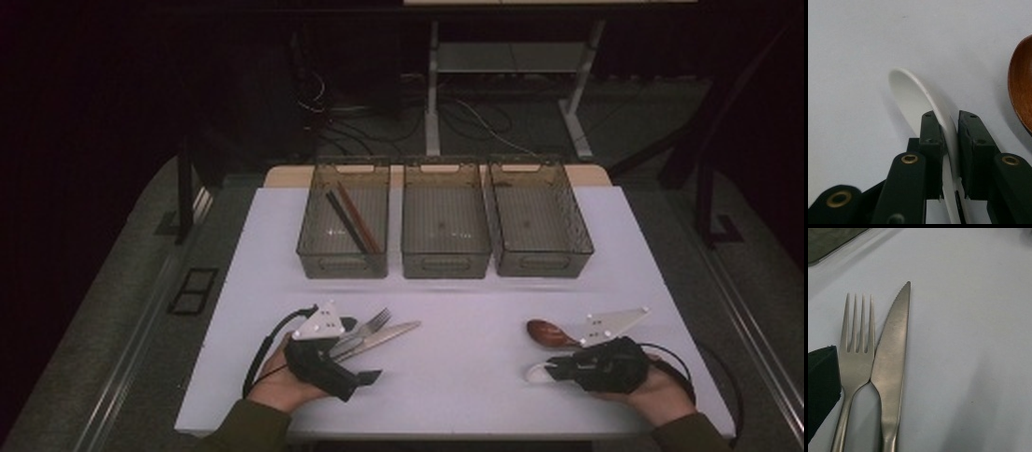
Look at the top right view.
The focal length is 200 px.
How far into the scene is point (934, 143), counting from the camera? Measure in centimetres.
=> Roughly 7.3 cm from the viewpoint.
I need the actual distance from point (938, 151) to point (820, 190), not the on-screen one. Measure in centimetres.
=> Straight line: 8.3 cm.
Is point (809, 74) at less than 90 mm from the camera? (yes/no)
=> no
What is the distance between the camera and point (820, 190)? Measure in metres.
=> Somewhere near 0.117 m.
